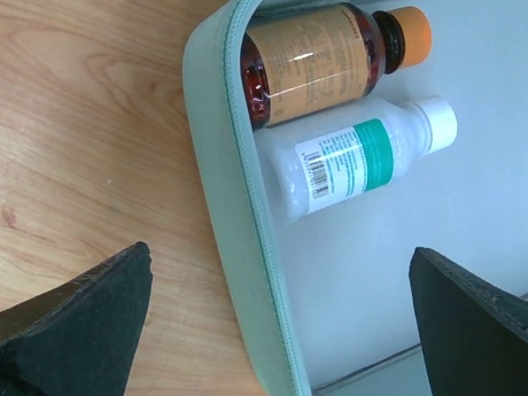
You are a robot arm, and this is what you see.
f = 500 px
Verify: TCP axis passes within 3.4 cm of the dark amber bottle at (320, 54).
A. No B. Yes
B
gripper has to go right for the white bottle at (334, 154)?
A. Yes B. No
A
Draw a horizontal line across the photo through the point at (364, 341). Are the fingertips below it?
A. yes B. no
B
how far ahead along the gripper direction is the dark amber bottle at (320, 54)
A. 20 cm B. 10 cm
B
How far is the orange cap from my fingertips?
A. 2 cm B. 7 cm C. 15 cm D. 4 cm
C
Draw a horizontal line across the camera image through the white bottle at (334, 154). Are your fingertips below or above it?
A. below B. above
A
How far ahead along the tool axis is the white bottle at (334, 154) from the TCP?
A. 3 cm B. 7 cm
B
